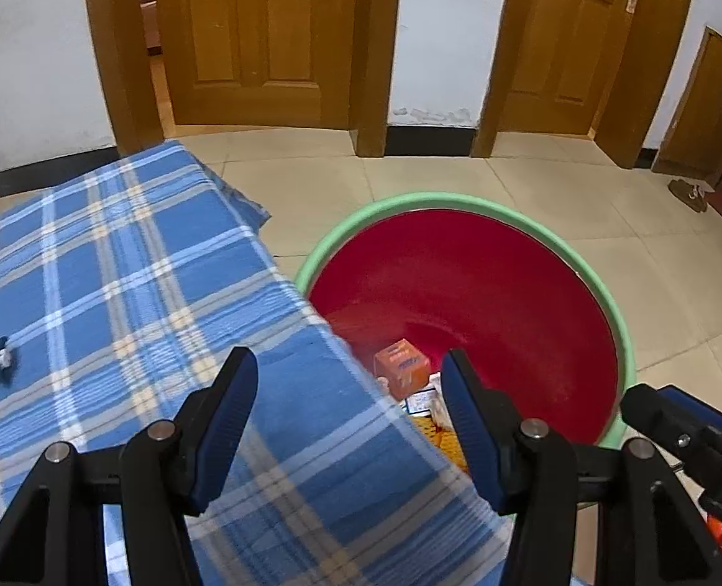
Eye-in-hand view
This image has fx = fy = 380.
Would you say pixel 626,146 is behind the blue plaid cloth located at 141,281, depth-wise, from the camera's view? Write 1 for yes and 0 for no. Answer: 1
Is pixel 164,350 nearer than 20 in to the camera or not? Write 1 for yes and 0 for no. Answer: 1
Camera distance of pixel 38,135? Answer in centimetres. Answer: 96.3 cm.
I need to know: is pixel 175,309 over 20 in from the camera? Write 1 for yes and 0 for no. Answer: 0
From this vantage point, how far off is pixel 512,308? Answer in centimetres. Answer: About 35.2 cm.
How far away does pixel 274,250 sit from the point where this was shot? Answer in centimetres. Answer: 100.8 cm, roughly.
